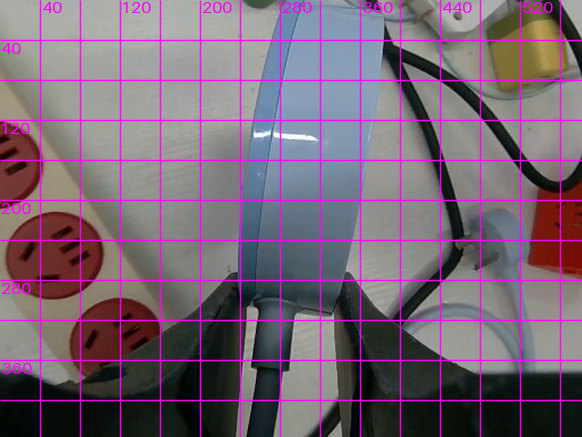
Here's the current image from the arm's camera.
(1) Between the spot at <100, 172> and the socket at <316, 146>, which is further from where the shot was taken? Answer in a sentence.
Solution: Between the socket at <316, 146> and the spot at <100, 172>, the greater distance from the camera belongs to the spot at <100, 172>.
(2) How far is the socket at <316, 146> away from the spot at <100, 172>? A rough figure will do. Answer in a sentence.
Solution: Between the socket at <316, 146> and the spot at <100, 172>, the distance is 16 centimeters.
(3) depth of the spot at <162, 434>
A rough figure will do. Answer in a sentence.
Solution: The spot at <162, 434> appears at a camera distance of 7 centimeters.
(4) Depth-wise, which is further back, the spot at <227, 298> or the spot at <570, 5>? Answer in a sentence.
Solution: Given the spot at <227, 298> and the spot at <570, 5>, the farther one from the lens is the spot at <570, 5>.
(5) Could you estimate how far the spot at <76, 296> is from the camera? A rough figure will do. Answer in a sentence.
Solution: From the look of it, the spot at <76, 296> is 19 centimeters from the camera.
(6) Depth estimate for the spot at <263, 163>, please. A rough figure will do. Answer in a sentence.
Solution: The z-distance from the camera to the spot at <263, 163> is 10 centimeters.
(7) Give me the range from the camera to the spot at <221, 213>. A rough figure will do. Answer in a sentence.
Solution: From the viewpoint of this photo, the spot at <221, 213> is 24 centimeters away.
